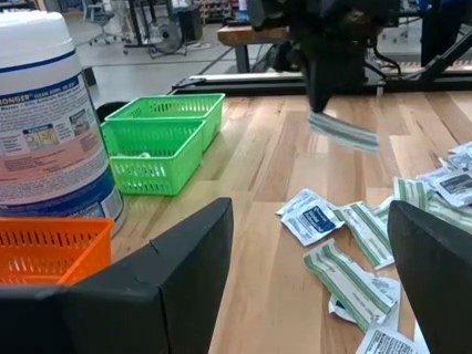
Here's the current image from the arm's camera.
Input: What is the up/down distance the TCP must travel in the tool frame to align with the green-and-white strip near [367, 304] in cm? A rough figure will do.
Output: 14 cm down
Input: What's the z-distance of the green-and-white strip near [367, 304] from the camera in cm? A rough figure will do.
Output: 27 cm
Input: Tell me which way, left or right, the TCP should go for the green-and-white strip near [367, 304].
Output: right
